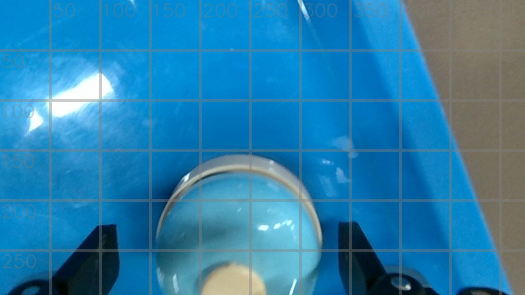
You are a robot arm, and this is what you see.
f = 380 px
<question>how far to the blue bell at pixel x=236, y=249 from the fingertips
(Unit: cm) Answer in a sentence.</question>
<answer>The blue bell at pixel x=236, y=249 is 4.3 cm away.</answer>
